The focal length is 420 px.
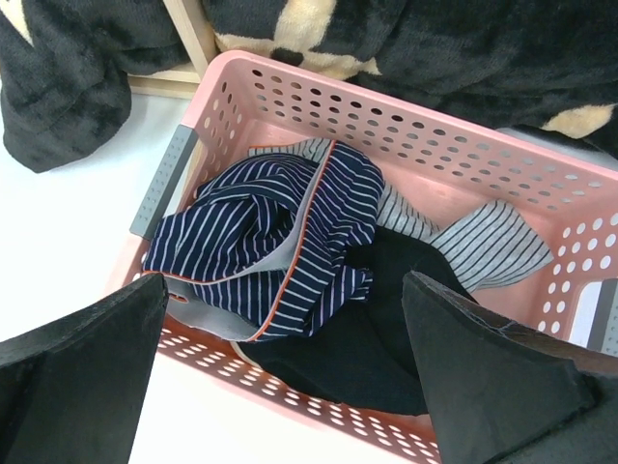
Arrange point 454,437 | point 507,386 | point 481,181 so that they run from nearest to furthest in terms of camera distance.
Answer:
point 507,386 < point 454,437 < point 481,181

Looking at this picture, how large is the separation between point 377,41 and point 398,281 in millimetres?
149

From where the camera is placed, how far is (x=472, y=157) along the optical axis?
0.977ft

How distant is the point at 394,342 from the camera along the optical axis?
25.1 cm

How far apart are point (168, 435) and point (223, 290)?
0.141 metres

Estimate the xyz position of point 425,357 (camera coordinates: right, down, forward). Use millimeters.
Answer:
(35, 38, 127)

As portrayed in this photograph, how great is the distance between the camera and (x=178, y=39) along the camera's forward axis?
0.929 ft

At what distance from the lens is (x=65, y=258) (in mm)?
338

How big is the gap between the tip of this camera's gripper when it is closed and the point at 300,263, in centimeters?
9.0

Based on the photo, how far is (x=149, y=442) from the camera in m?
0.309

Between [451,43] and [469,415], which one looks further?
[451,43]

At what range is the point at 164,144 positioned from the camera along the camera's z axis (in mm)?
358

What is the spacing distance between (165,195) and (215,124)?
70 mm

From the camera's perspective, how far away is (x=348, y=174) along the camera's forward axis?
0.294 meters

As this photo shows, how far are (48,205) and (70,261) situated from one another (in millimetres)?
55

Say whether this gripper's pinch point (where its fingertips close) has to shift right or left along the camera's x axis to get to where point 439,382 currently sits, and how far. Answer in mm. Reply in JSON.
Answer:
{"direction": "right", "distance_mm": 45}

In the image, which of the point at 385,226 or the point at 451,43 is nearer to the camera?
the point at 451,43

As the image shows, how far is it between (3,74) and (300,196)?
0.688ft

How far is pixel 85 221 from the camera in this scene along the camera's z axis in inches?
13.57

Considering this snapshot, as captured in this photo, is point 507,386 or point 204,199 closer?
point 507,386

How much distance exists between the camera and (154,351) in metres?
0.134

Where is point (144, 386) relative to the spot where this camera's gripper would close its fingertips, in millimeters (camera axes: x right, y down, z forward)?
(-41, 30, -25)

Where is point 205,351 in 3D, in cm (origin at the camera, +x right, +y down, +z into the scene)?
(-7.4, 8.4, 29.1)

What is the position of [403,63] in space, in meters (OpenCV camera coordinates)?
(0.060, -0.107, 0.269)

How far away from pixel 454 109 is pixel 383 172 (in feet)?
0.238

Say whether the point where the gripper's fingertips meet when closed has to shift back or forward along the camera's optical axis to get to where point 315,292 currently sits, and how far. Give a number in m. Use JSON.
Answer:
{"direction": "forward", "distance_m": 0.095}

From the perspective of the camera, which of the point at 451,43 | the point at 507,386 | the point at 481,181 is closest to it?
the point at 507,386
